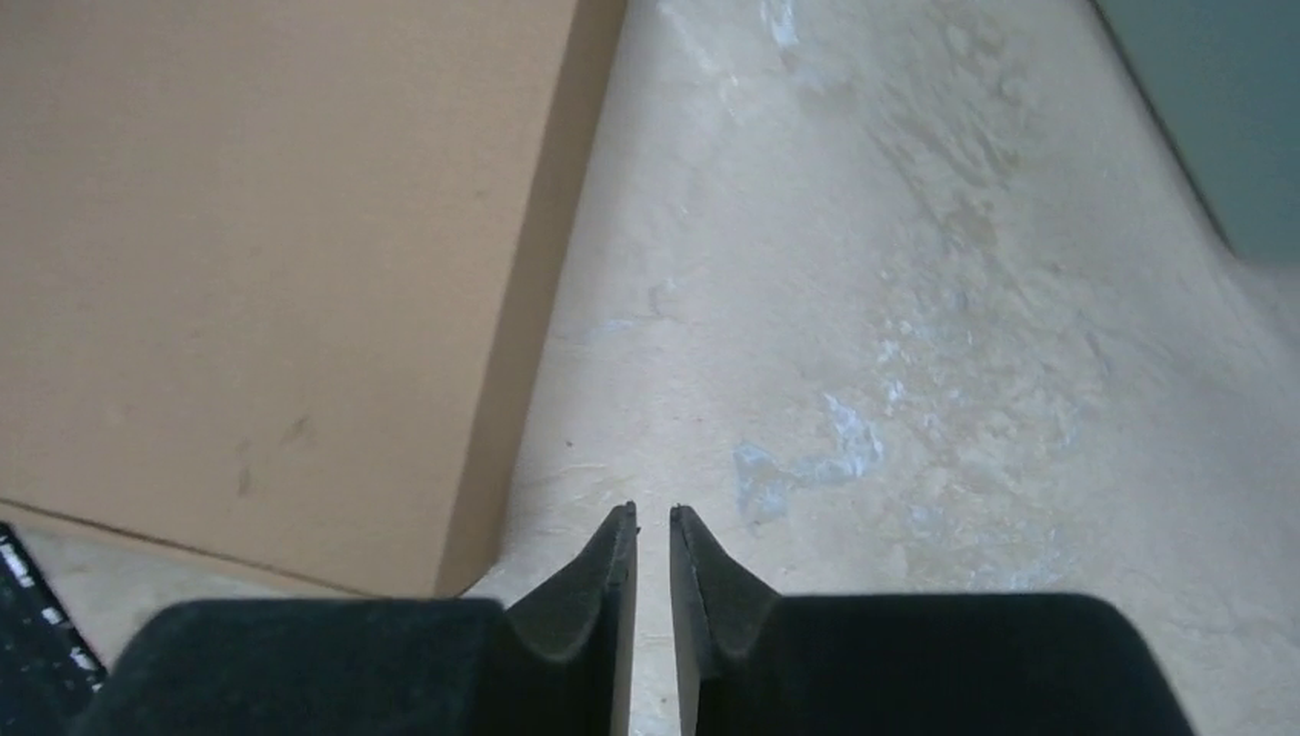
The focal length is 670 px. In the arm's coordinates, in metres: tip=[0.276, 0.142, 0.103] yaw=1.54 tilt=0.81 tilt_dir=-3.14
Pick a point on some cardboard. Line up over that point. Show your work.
Cardboard: pixel (295, 164)
Spot straight below the gripper: (667, 446)
Gap right in the image ≈ -0.105 m
Gap up in the image ≈ 0.087 m
Image right, in the arm's axes = (cos(yaw), sin(yaw)) = (cos(1.54), sin(1.54)) = (0.031, 1.000)
Image up, in the arm's axes = (-sin(yaw), cos(yaw)) = (-1.000, 0.031)
Move = gap right × image right + gap up × image up = -0.105 × (0.031, 1.000) + 0.087 × (-1.000, 0.031) = (-0.090, -0.102) m
Goal = tip + move = (0.276, 0.142) + (-0.090, -0.102) = (0.186, 0.040) m
Length of the move = √((-0.090)² + (-0.102)²) = 0.136 m
Lined up before moving (within 0.02 m)? 0.136 ≥ 0.02, so no
